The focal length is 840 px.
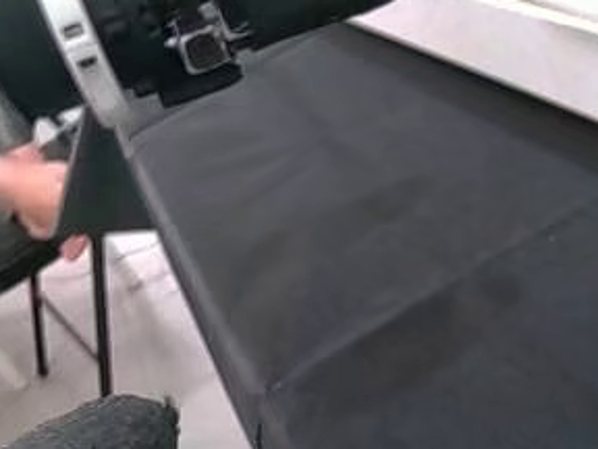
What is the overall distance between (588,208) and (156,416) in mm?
229

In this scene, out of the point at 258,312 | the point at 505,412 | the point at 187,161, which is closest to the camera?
the point at 505,412

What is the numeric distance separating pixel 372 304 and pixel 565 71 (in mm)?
103

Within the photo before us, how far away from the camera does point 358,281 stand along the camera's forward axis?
31.9 cm

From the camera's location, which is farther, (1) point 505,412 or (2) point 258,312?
(2) point 258,312

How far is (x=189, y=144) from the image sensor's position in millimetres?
476

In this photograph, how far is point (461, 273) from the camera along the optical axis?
29.5 cm

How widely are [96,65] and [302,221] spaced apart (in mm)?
152

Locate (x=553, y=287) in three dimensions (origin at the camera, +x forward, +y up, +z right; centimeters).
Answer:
(26.9, -2.1, 8.2)

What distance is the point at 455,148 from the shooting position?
0.359m

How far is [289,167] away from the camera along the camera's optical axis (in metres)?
0.410

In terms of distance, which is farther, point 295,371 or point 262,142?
point 262,142

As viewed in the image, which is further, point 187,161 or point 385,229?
point 187,161

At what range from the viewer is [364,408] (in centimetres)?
26.6

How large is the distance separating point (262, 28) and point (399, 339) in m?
0.115

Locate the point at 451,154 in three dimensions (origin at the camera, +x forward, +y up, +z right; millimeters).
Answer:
(357, 28, 64)

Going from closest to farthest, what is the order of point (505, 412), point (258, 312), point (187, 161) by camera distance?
point (505, 412), point (258, 312), point (187, 161)

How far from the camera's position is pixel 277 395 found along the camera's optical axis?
29.1 cm

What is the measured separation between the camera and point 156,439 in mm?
93

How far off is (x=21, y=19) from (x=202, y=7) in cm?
5.3

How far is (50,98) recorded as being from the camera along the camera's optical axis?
0.822 ft

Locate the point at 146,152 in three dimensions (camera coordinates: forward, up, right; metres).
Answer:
(0.491, 0.038, -0.084)

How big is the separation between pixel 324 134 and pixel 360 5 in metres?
0.196
